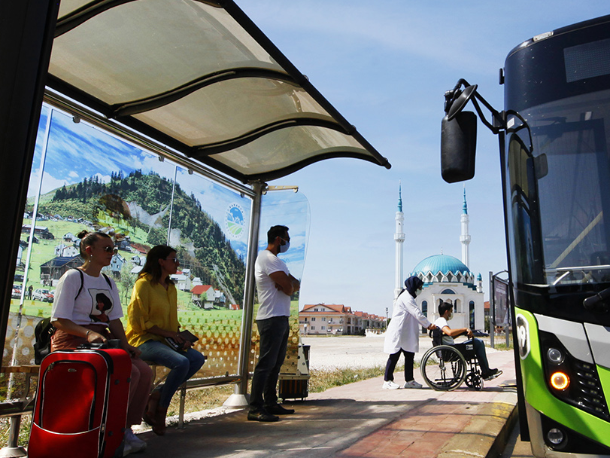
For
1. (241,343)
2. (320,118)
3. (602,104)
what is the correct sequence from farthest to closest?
(241,343)
(320,118)
(602,104)

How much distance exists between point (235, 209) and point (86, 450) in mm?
4098

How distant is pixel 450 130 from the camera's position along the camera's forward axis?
4.24 meters

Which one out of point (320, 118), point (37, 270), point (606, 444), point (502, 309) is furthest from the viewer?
point (502, 309)

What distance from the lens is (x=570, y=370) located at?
10.9 ft

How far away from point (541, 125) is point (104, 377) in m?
2.93

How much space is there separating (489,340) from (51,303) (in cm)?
4317

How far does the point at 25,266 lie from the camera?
5.30 meters

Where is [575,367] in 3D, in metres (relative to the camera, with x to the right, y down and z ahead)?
(1.39, 0.72, 3.30)

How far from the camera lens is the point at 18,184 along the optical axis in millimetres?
2720

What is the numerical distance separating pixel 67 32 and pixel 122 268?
196cm

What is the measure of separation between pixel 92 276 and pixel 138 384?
80cm

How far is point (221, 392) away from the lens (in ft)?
29.9

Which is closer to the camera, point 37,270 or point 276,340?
point 37,270

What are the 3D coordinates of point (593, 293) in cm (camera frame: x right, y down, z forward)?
(151, 34, 333)

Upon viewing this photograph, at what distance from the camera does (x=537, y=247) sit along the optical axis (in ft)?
12.3

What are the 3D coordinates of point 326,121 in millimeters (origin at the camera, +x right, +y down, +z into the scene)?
(239, -1021, 6556)

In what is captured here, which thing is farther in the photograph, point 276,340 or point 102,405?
point 276,340

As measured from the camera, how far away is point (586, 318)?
3321mm

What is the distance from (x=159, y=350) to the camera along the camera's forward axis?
5622 mm

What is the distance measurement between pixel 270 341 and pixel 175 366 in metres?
1.22

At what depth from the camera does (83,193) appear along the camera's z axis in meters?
5.78

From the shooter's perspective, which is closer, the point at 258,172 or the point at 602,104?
the point at 602,104
